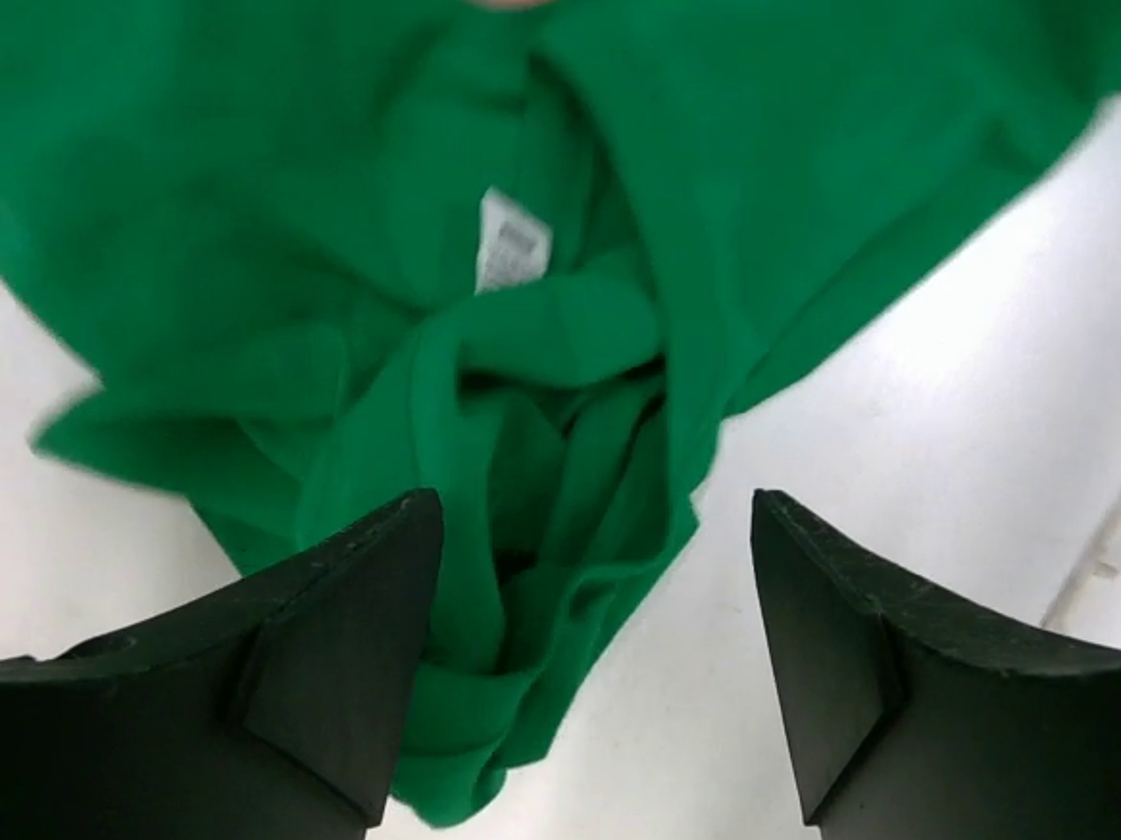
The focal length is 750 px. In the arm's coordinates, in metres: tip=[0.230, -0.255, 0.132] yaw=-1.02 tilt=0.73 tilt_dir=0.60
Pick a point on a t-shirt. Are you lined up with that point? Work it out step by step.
T-shirt: pixel (370, 239)
Going straight down, the gripper lands at: (614, 435)
Offset right in the image ≈ -0.076 m
Offset up in the image ≈ 0.060 m
Image right, in the arm's axes = (cos(yaw), sin(yaw)) = (cos(-1.02), sin(-1.02)) = (0.523, -0.852)
Image up, in the arm's axes = (-sin(yaw), cos(yaw)) = (0.852, 0.523)
Move = offset right · image right + offset up · image up = -0.076 · (0.523, -0.852) + 0.060 · (0.852, 0.523) = (0.011, 0.096) m
Target = tip + move = (0.230, -0.255) + (0.011, 0.096) = (0.241, -0.159) m
Length of the move = √(0.011² + 0.096²) = 0.097 m
Lined up (within 0.02 m)? 0.097 ≥ 0.02, so no
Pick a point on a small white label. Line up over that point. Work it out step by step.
Small white label: pixel (514, 241)
Going straight down, the gripper lands at: (614, 435)
Offset right in the image ≈ -0.032 m
Offset up in the image ≈ 0.059 m
Image right, in the arm's axes = (cos(yaw), sin(yaw)) = (cos(-1.02), sin(-1.02)) = (0.523, -0.852)
Image up, in the arm's axes = (-sin(yaw), cos(yaw)) = (0.852, 0.523)
Move = offset right · image right + offset up · image up = -0.032 · (0.523, -0.852) + 0.059 · (0.852, 0.523) = (0.034, 0.058) m
Target = tip + move = (0.230, -0.255) + (0.034, 0.058) = (0.264, -0.197) m
Length of the move = √(0.034² + 0.058²) = 0.067 m
Lined up already (within 0.02 m)? 0.067 ≥ 0.02, so no
